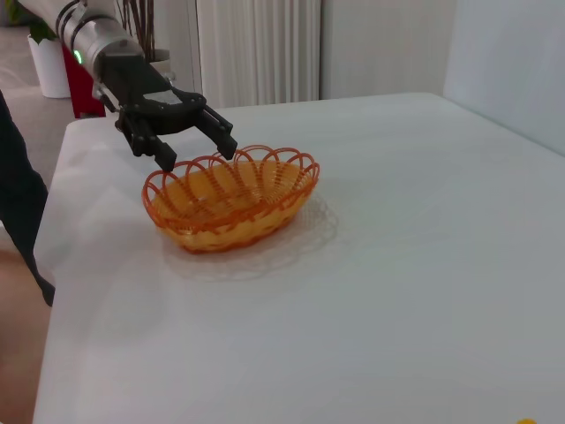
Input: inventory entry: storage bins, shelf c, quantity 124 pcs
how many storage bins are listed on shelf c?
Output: 124 pcs
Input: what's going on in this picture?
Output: a robot arm with a black gripper is reaching over an orange woven basket on a white table.
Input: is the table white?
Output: yes, it's white
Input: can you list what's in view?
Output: a basket, a robot arm with a black gripper, a white table, a plant in a white pot and a pale ribbed panel
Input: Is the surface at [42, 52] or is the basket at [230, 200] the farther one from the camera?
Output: When the surface at [42, 52] and the basket at [230, 200] are compared by camera distance, the farther is the surface at [42, 52].
